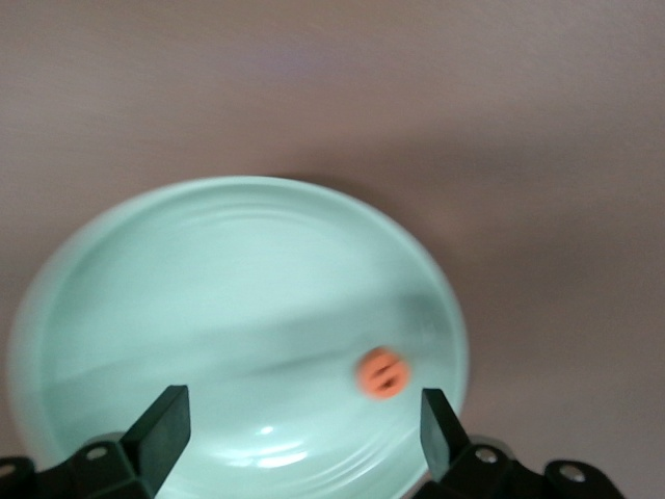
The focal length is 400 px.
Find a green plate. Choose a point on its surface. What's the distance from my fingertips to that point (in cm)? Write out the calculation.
Where the fingertips would meet: at (308, 397), depth ≈ 16.4 cm
Green plate: at (209, 270), depth ≈ 18.9 cm
Ahead = object depth - fingertip depth = 18.9 - 16.4 = 2.5 cm
Right of the fingertips ≈ -4.8 cm
Down from the fingertips ≈ -5.0 cm
Distance = sqrt(ahead^2 + right^2 + down^2) = sqrt(2.5^2 + (-4.8)^2 + (-5.0)^2) = 7.4 cm
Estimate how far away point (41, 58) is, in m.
0.161
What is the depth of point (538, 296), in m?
0.214
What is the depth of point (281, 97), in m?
0.174
